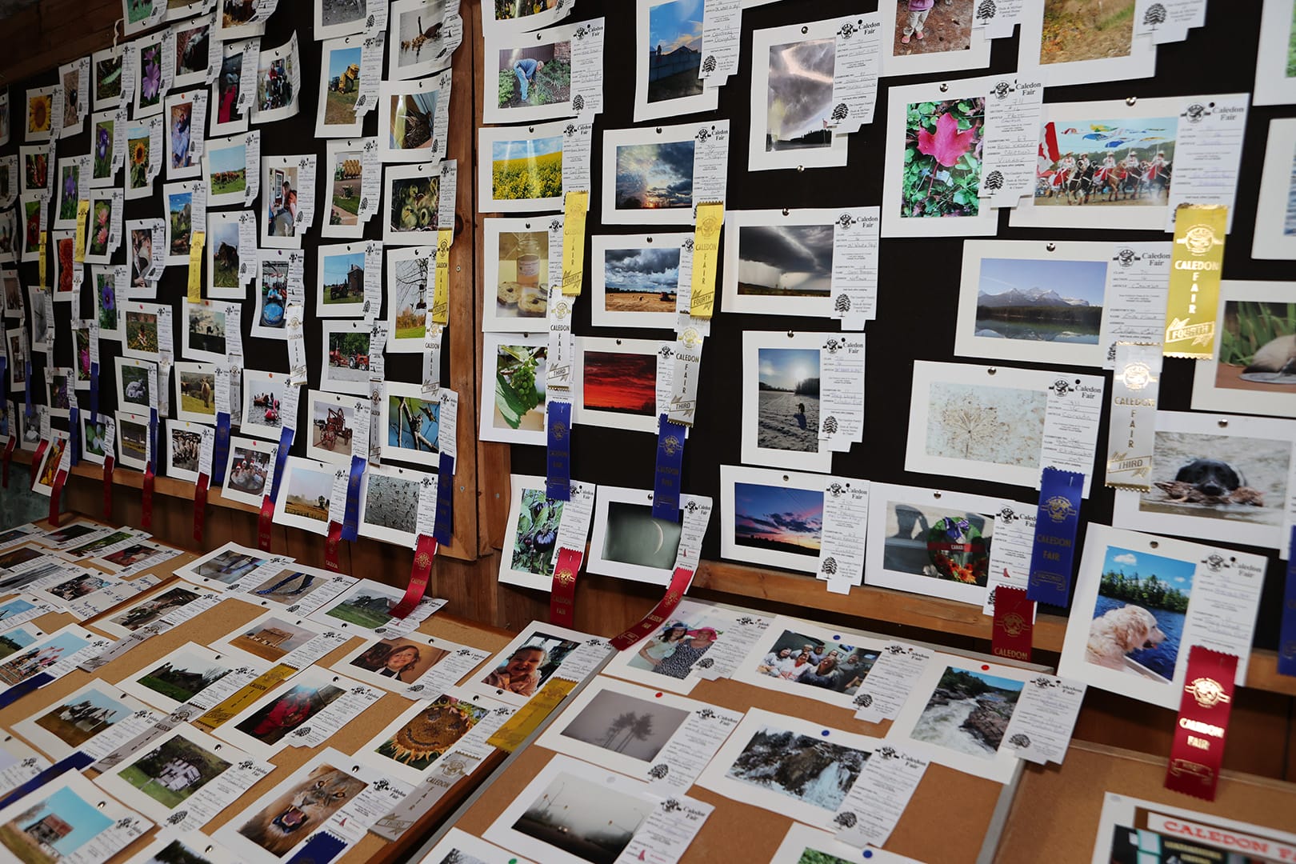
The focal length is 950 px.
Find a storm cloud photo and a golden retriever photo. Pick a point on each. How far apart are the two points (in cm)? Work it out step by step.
Storm cloud photo: at (800, 95), depth: about 120.8 cm
Golden retriever photo: at (1139, 613), depth: about 108.8 cm
Difference across the image: about 73.7 cm
Depth difference = 120.8 - 108.8 = 12.0 cm
Distance = sqrt(difference across the image^2 + depth difference^2) = sqrt(73.7^2 + 12.0^2) = 74.7 cm
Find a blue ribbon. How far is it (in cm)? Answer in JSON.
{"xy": [1055, 537], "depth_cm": 112.3}
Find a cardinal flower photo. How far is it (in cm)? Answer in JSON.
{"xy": [942, 158], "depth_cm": 114.0}
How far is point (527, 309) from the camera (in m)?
1.466
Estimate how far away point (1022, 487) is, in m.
1.150
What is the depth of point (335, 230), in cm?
166.9
